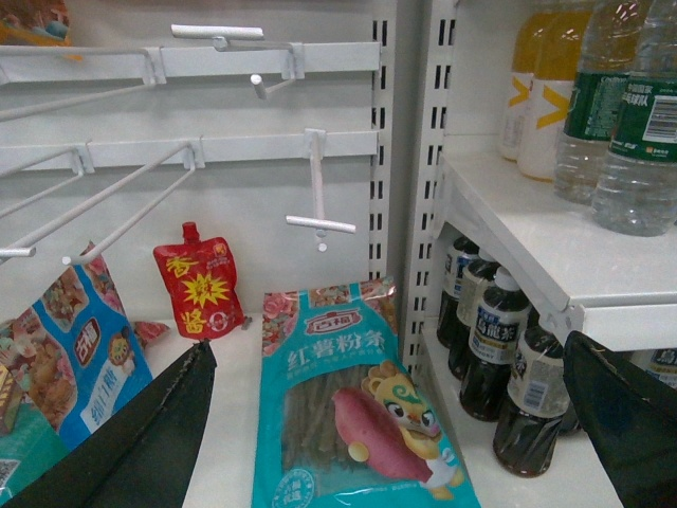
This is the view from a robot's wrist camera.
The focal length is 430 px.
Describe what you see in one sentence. Two dark gripper fingers reach toward white store shelving that holds colourful food packages, a red pouch, dark bottles on a lower shelf, and clear and yellow bottles on an upper shelf, with white display hooks above.
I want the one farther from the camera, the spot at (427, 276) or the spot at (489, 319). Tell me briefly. Looks like the spot at (427, 276).
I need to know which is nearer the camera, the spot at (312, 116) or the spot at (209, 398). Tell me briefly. The spot at (209, 398), it seems.
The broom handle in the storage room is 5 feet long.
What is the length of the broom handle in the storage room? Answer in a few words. 5 feet
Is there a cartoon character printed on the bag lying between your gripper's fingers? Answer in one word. Yes
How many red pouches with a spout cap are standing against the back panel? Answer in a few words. Just one.
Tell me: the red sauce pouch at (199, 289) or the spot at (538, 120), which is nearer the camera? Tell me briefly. the spot at (538, 120)
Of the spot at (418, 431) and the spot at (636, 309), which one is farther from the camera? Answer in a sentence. That would be the spot at (418, 431).
